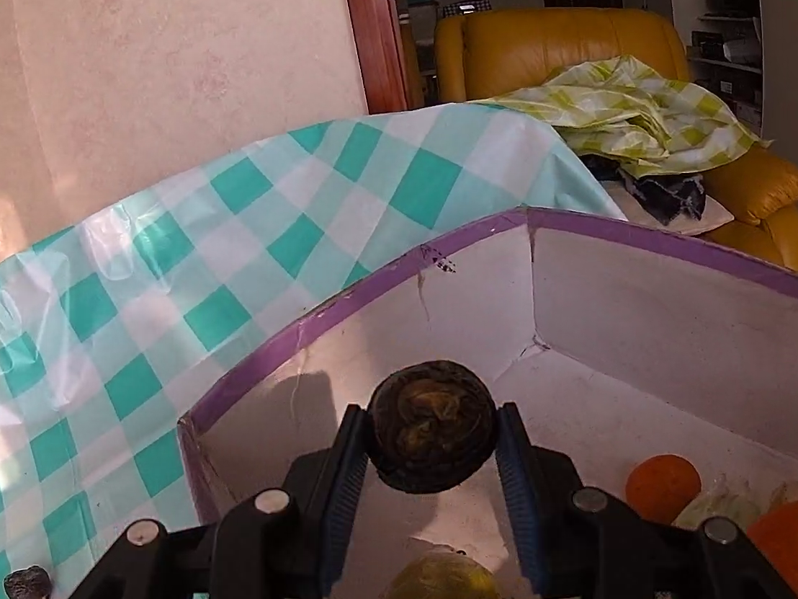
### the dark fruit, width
Around 3.2 cm

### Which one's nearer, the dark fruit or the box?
The dark fruit

